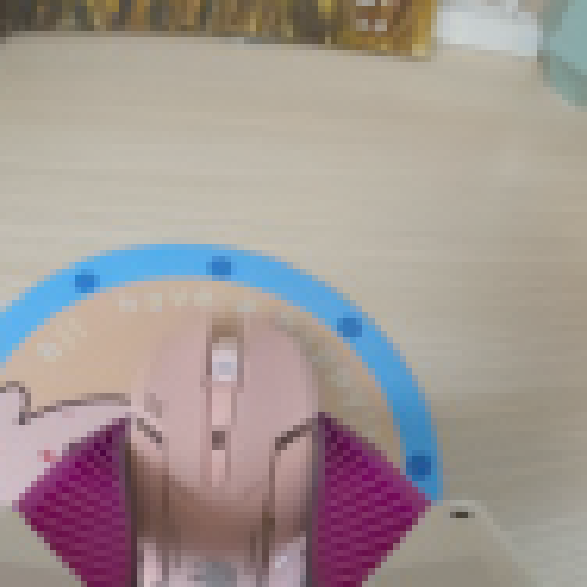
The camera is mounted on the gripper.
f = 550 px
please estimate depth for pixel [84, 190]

Roughly 28.1 centimeters from the viewpoint.

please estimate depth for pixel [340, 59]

Roughly 38.3 centimeters from the viewpoint.

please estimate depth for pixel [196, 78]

Roughly 34.7 centimeters from the viewpoint.

